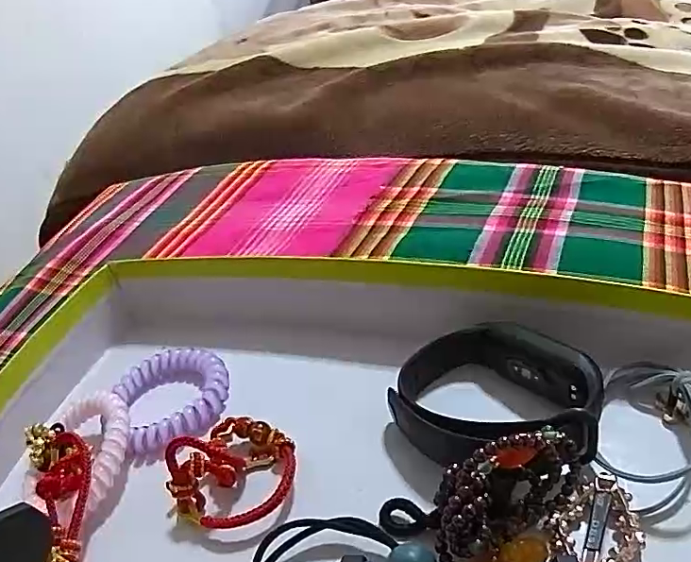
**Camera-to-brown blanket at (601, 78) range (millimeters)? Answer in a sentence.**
The depth is 669 mm.

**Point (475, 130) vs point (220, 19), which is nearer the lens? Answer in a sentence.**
Point (475, 130) is the nearer one.

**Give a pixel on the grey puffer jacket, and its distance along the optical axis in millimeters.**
I can't tell, because I don't see any grey puffer jacket.

